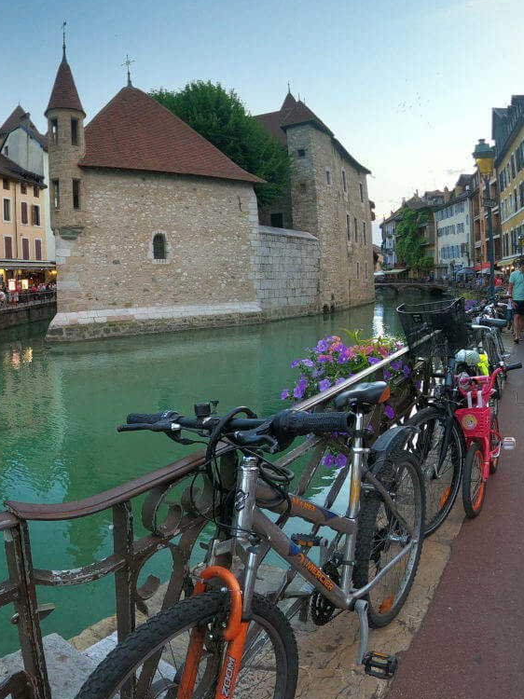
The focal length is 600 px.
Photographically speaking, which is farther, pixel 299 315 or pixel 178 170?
pixel 299 315

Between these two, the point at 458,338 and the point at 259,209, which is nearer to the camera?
the point at 458,338

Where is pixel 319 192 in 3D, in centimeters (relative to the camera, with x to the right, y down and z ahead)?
(315, -863, 3295)

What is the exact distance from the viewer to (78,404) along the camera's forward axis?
1074cm

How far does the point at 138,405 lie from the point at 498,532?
25.7ft

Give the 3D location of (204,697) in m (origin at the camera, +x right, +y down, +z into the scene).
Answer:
(-0.14, 0.86, 1.50)

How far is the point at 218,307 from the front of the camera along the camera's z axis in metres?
25.6

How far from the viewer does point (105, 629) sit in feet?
8.53

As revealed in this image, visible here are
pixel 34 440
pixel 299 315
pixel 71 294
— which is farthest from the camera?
pixel 299 315

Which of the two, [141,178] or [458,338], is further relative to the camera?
[141,178]

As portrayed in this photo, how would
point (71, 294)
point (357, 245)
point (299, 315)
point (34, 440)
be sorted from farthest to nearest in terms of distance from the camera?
point (357, 245) → point (299, 315) → point (71, 294) → point (34, 440)

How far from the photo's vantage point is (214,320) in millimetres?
25278

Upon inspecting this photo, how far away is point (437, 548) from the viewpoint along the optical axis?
2.96 m

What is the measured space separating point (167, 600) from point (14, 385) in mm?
12122

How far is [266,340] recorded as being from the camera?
64.9ft

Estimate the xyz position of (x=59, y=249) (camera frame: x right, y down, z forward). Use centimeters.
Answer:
(-741, -367, 2202)

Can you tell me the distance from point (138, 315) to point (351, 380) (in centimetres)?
2091

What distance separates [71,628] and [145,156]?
72.2ft

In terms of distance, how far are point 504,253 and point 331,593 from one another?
4025cm

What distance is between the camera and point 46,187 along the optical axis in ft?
138

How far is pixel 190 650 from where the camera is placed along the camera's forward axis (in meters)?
1.43

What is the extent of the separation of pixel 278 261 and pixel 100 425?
67.8 feet

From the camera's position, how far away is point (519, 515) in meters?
3.35
